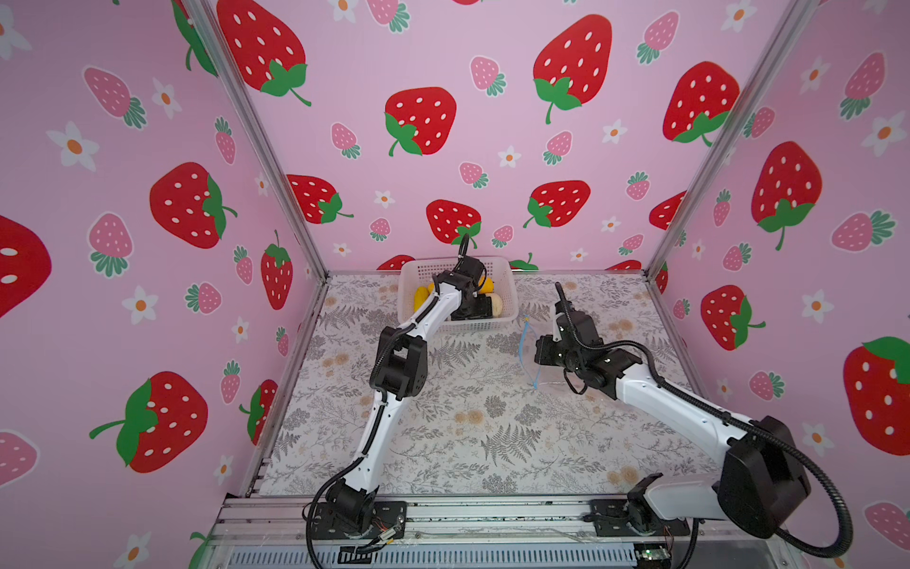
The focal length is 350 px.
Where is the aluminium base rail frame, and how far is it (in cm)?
(251, 532), 74.4 cm
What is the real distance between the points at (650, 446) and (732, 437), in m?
0.469
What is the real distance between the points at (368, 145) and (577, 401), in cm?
89.4
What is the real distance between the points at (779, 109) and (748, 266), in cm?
34.9
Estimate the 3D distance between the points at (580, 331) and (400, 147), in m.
0.685
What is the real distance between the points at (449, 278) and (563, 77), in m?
0.542
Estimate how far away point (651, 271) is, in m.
1.251
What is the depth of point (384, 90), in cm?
82.8
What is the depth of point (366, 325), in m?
1.099
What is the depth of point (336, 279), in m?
1.234
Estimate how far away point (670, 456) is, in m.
0.845
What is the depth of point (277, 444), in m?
0.868
